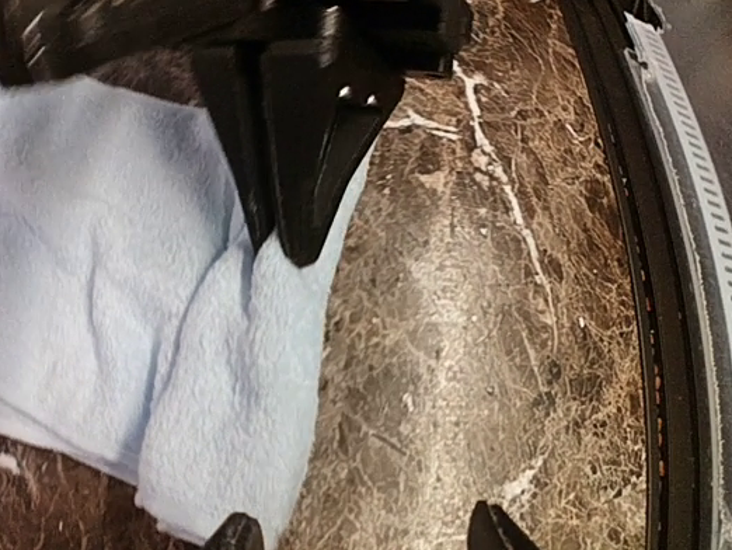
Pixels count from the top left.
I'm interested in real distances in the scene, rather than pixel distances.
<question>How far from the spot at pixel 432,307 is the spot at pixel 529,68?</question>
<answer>19.7 centimeters.</answer>
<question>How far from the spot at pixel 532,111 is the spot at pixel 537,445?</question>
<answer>20.1 centimeters.</answer>
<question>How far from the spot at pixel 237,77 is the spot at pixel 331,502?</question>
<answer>15.9 centimeters.</answer>
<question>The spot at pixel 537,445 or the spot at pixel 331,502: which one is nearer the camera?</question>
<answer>The spot at pixel 331,502.</answer>
